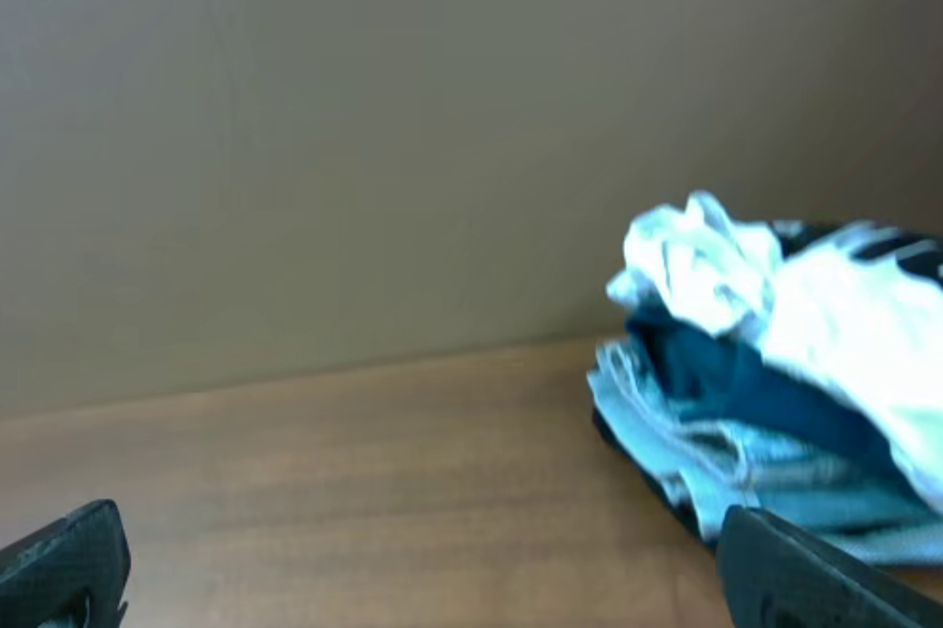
What's the sideways correction so the jaws line up with the white garment at (938, 363)?
(A) right: 24.7 centimetres (B) left: 24.7 centimetres
(A)
How far forward until the jaws are level with the white garment at (938, 363)?
(A) 19.3 centimetres (B) 13.6 centimetres
(A)
